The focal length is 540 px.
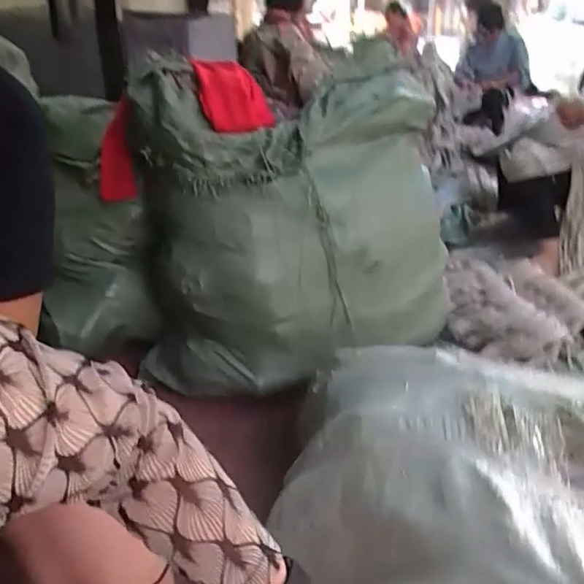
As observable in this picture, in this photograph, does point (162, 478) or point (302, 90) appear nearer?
point (162, 478)

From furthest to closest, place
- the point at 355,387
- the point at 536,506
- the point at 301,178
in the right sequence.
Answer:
the point at 301,178
the point at 355,387
the point at 536,506

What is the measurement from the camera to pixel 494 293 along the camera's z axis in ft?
4.888

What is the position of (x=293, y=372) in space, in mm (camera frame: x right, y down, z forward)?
(4, 180, 1208)

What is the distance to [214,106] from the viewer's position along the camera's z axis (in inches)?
47.05

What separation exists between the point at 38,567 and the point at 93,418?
1.471ft

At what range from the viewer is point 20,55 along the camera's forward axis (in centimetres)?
130.3

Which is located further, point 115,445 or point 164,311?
point 164,311

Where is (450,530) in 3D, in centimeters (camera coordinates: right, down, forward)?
(17.9, 26.8, 61.0)

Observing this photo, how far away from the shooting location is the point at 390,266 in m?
1.233

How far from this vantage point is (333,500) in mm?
742

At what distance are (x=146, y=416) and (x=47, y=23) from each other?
5.627ft

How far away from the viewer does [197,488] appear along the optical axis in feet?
1.175

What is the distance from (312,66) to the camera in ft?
4.060

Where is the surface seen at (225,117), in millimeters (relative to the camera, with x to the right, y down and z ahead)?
(-147, -384, 1197)

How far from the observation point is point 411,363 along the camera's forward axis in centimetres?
93.4

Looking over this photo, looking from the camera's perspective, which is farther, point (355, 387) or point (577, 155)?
point (577, 155)

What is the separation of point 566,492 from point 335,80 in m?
0.946

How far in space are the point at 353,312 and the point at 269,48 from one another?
774 mm

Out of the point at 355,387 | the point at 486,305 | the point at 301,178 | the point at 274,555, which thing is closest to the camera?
the point at 274,555

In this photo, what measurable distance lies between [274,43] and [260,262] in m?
0.651

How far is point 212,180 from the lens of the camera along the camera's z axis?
3.614 feet

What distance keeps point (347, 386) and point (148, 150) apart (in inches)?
24.84
